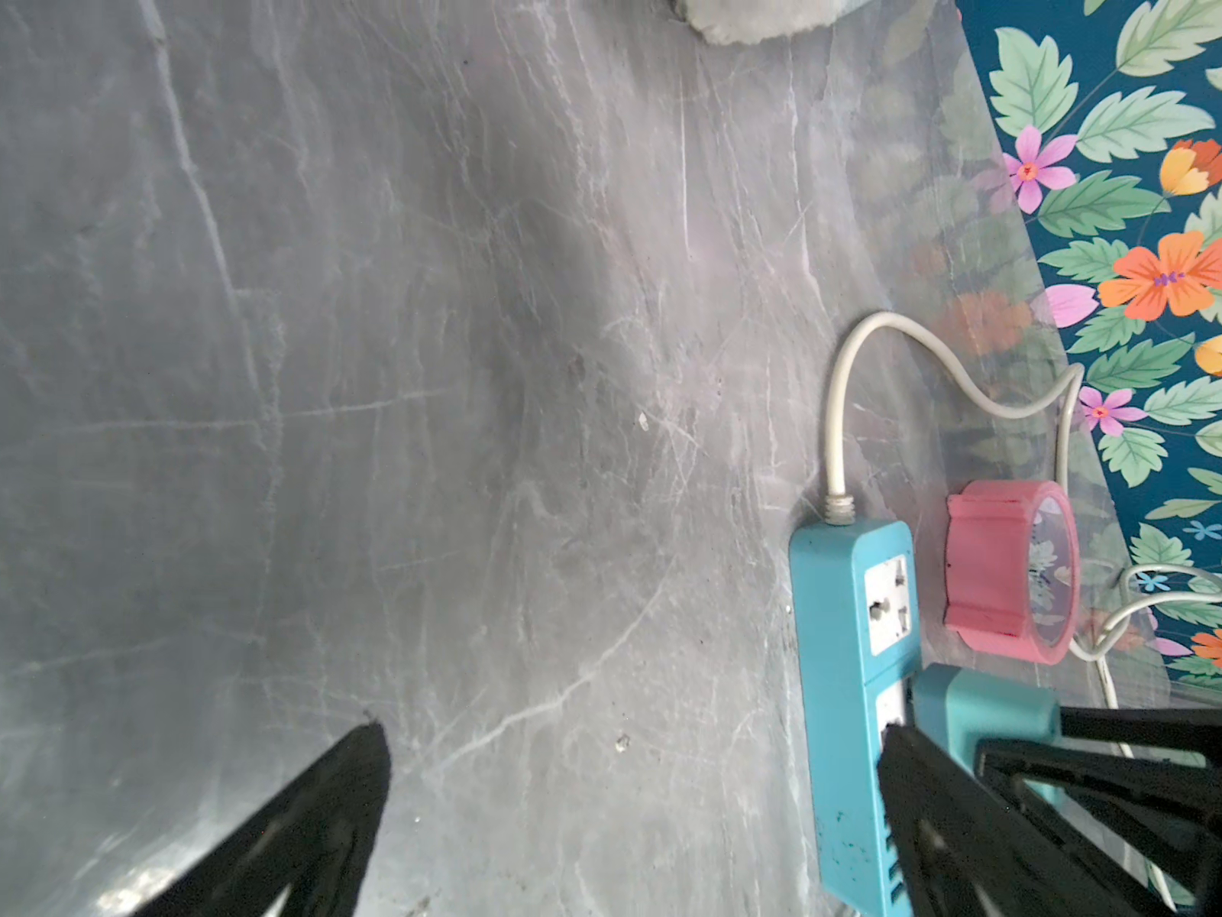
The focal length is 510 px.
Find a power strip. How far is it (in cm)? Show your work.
Location: (854, 587)
Opposite edges: (806, 725), (907, 715)
Size in pixels = √((907 − 806)² + (725 − 715)²) = 101 px
True size ≈ 4.3 cm
Distance from the camera = focal length × true size / size in pixels = 510 × 4.3 / 101 = 21.7 cm
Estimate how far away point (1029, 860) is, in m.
0.07
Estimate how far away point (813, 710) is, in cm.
22.0
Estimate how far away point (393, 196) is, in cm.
13.8
